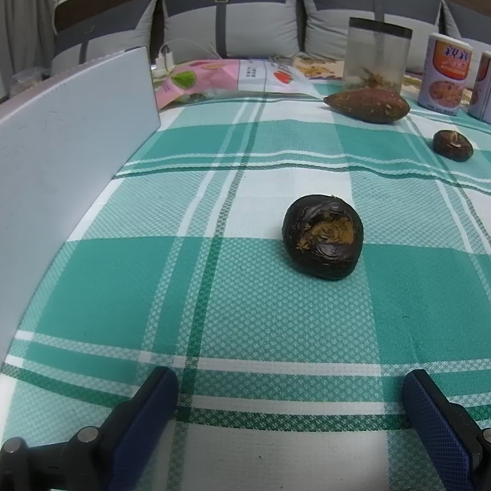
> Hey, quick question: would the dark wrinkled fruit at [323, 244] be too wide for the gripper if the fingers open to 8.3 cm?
no
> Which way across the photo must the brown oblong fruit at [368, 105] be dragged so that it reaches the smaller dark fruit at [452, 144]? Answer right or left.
right
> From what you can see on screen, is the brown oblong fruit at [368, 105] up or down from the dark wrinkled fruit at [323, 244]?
up
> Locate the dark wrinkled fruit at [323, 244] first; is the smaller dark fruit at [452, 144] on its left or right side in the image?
right
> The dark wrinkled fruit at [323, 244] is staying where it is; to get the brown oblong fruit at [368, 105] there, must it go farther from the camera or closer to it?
closer
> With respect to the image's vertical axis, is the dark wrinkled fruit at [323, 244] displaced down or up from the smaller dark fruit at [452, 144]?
down
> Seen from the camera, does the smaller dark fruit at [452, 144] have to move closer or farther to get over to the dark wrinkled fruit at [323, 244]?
closer
